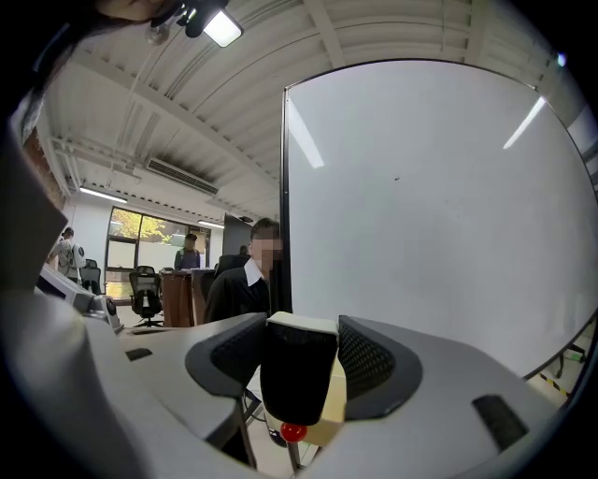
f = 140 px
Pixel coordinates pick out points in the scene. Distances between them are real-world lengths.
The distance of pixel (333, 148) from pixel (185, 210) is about 4.48 m.
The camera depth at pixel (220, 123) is 1.43 m.
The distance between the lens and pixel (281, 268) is 0.25 m.
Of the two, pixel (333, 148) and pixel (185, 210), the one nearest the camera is pixel (333, 148).
